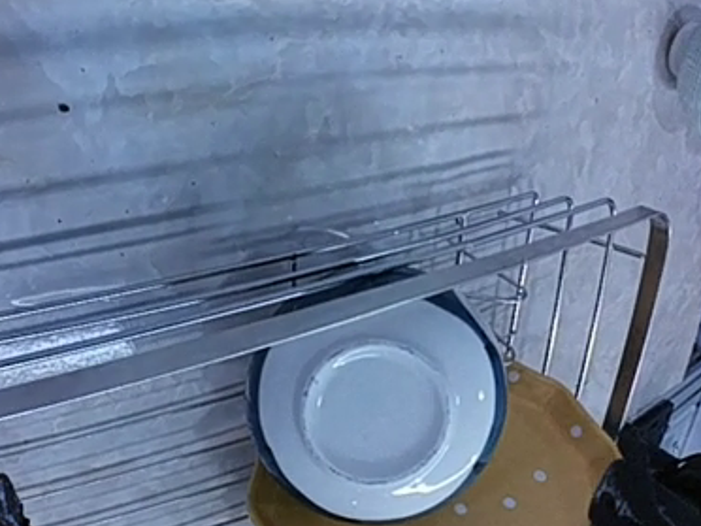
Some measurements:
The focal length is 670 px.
- With col = int(2 * x / width), which index would the rack at pixel column 93, row 374 get, column 1 or column 0?
- column 0
- If a printed copy of the photo were rotated by 180 degrees once, where would the rack at pixel column 93, row 374 be, left or right?
- right
